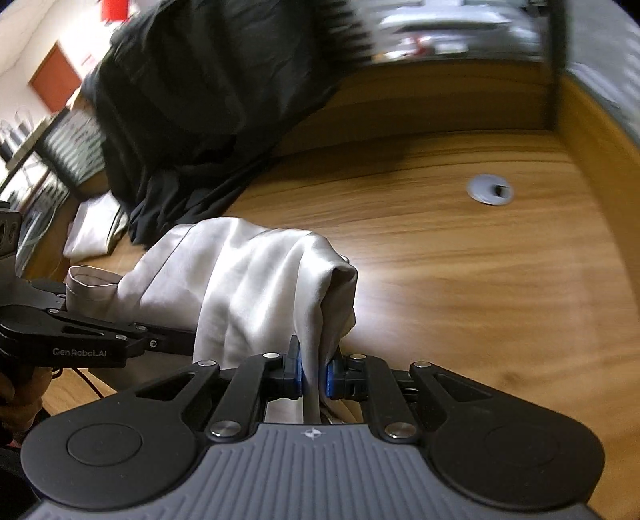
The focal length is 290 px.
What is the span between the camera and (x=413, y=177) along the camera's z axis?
0.416 meters

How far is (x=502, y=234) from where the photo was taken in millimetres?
317

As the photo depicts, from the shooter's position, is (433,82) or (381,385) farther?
(433,82)

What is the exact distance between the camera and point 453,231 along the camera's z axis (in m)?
0.345

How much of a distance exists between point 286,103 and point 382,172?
0.601 ft

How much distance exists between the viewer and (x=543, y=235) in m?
0.293

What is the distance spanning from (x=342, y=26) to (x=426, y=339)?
0.422 m

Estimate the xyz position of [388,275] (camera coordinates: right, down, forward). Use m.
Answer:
(0.085, 0.004, 0.347)

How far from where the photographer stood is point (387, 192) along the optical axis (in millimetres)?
416

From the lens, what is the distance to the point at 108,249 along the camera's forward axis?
0.614 meters

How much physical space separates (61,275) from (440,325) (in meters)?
0.975

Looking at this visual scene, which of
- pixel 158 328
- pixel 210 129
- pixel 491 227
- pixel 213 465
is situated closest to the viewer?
pixel 213 465

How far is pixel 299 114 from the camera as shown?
37.0 cm

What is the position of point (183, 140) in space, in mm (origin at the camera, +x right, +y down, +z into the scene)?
(-246, -243, 473)

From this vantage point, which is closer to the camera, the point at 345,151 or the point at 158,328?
the point at 158,328

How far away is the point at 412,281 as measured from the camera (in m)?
0.331

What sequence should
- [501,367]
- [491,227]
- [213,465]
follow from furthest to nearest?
[491,227]
[501,367]
[213,465]

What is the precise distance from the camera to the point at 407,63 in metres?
0.337

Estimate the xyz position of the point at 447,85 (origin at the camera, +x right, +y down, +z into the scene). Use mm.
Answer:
(192, -275, 343)

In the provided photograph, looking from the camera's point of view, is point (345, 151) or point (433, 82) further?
point (345, 151)

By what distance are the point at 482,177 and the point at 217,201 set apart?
447mm

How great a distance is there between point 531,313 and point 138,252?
0.708 meters

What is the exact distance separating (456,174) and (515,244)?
0.146 m
